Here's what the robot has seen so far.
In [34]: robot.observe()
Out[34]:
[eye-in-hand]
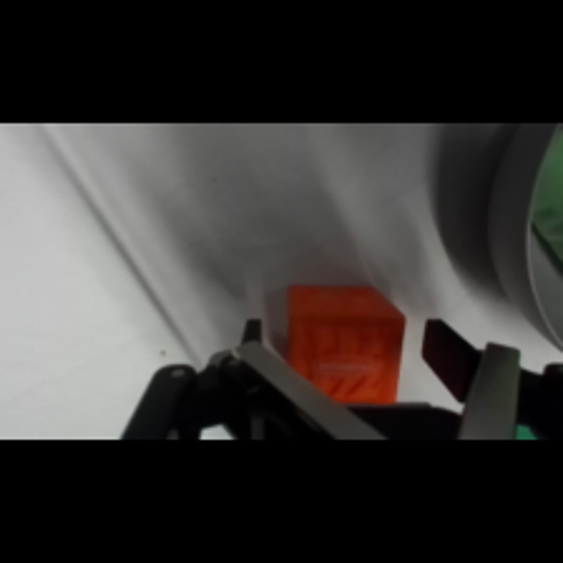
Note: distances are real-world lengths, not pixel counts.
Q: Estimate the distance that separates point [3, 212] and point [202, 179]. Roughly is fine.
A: around 121mm
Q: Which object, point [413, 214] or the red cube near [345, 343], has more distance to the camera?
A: point [413, 214]
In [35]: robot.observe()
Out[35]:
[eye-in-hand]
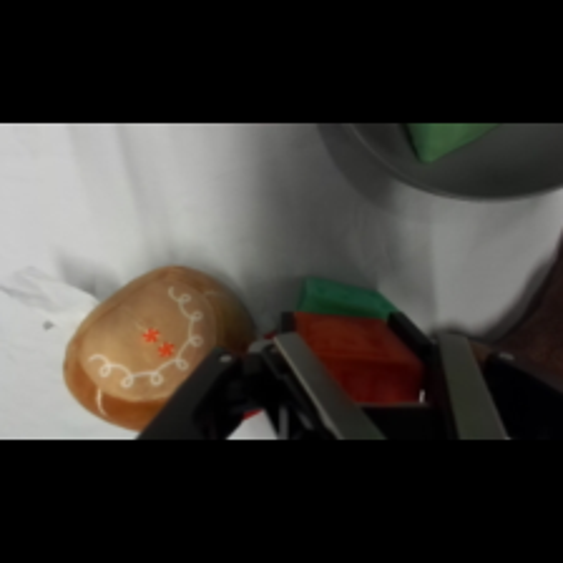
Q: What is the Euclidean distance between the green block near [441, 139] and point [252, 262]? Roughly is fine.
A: around 147mm
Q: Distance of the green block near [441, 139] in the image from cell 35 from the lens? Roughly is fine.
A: around 191mm
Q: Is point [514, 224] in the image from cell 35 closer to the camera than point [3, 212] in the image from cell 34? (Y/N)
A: N
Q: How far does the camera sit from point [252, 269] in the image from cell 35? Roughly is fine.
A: around 227mm
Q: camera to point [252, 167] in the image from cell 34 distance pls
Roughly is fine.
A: around 175mm
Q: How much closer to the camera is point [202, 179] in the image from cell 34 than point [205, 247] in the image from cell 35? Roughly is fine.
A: 49mm
